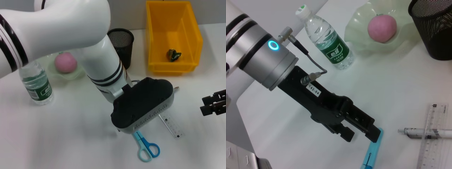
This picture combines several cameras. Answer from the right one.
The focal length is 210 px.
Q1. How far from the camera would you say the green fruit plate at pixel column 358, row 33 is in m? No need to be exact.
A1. Depth: 0.56 meters.

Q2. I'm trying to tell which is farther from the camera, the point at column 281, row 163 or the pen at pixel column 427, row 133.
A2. That's the point at column 281, row 163.

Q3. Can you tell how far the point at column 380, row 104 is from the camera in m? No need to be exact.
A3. I'd say 0.41 meters.

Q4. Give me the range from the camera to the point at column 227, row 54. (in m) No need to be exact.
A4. Depth: 0.25 meters.

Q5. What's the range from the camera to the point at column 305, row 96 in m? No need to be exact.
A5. Its depth is about 0.29 meters.

